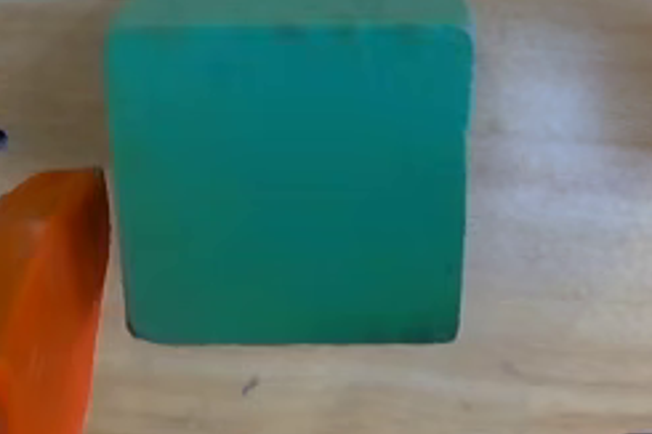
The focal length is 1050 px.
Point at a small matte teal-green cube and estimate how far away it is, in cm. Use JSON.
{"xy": [286, 78], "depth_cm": 11.4}
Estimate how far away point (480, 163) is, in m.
0.162
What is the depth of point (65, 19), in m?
0.153
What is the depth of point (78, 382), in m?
0.126
